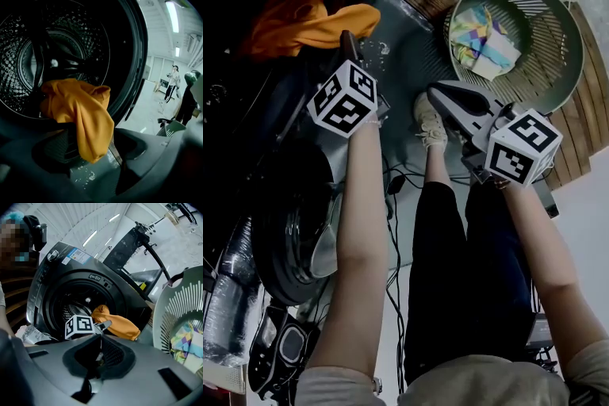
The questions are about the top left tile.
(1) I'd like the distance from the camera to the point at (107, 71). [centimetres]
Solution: 19.8 cm
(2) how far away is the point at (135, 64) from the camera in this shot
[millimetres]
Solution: 141 mm
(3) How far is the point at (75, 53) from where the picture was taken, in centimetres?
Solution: 36.7 cm
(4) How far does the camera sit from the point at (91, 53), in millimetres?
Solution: 338 mm
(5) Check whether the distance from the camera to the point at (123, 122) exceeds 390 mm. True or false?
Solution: true
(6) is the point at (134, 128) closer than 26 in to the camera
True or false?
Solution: false
